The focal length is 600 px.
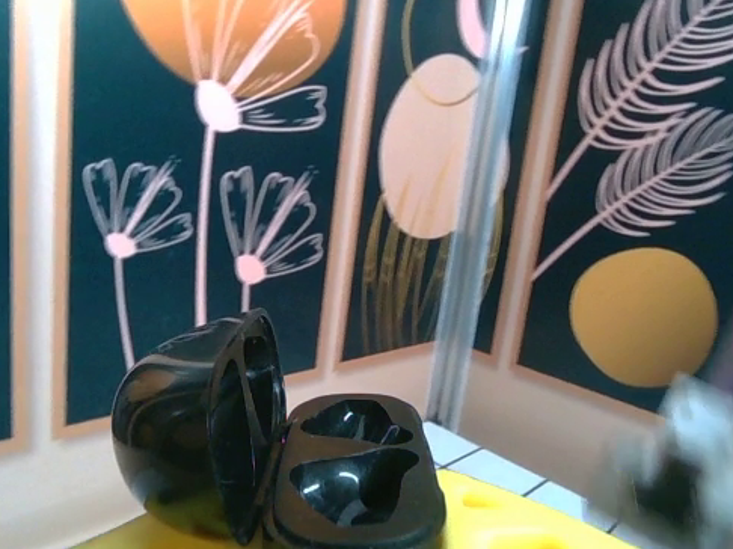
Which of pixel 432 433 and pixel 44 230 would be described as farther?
pixel 432 433

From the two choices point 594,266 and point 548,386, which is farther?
point 548,386

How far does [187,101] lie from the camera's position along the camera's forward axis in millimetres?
543

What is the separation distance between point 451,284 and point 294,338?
0.305m

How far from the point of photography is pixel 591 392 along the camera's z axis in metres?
0.812

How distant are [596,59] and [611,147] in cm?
11.6

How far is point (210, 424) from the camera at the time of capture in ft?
0.205

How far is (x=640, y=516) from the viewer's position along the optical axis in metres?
0.178

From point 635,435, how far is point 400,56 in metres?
0.566

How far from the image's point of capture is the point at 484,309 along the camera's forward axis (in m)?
0.918

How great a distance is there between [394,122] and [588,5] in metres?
0.300

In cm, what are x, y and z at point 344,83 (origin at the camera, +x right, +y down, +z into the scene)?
(-2.5, -21.6, 67.7)

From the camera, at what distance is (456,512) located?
2.96 inches

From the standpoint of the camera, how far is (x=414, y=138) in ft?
2.583

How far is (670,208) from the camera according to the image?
28.85 inches

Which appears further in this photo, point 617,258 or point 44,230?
point 617,258

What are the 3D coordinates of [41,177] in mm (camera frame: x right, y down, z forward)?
(-259, -78, 466)

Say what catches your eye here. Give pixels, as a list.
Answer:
- glossy black plastic charging case [352, 524]
